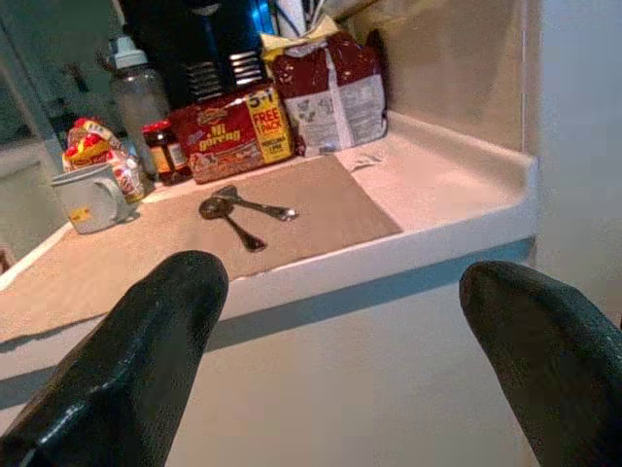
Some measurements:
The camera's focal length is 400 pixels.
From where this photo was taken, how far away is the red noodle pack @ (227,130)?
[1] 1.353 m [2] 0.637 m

2

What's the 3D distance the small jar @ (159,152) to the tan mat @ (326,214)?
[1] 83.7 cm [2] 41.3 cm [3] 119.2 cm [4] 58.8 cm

2

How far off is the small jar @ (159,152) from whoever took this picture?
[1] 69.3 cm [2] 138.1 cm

1

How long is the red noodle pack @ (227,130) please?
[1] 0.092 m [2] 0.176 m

2

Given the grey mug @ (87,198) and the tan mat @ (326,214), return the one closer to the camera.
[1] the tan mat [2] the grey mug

1

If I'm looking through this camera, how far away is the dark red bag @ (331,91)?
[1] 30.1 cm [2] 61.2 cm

2

